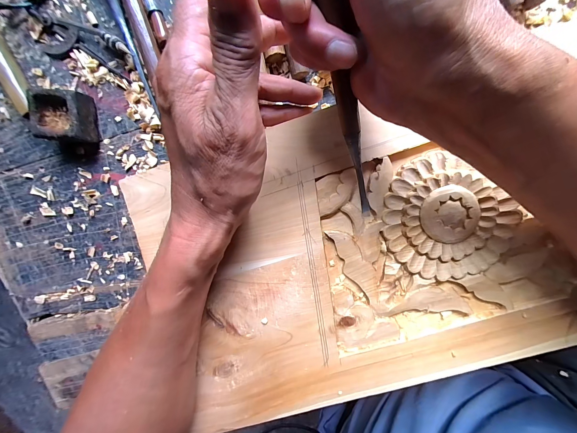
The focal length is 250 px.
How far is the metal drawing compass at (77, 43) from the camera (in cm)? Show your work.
Edges: (27, 10), (130, 81)
True size ~ 12.1 cm
Size in the image = sqrt((130 - 27)**2 + (81 - 10)**2) = 125 px
Distance = focal length * true size / size in the image = 250 * 12.1 / 125 = 24.2 cm
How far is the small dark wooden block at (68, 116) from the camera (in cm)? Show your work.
Edges: (28, 115), (97, 115)
True size ~ 6.8 cm
Size in the image = 97 - 28 = 69 px
Distance = focal length * true size / size in the image = 250 * 6.8 / 69 = 24.6 cm
